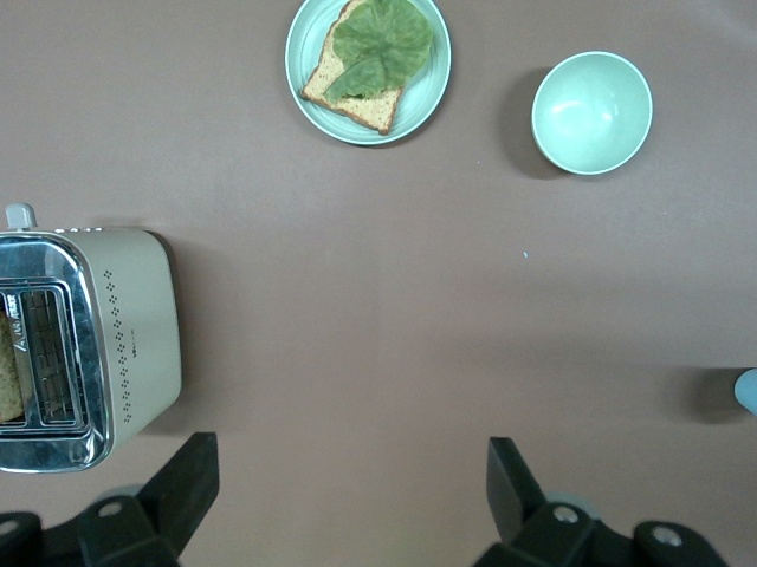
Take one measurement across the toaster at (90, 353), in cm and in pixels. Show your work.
Real size ≈ 25.9 cm
Edge pixels: (90, 228), (90, 467)
Size in pixels = 467 - 228 = 239 px
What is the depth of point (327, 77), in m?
0.548
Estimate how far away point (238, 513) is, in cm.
66.5
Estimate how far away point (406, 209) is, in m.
0.592
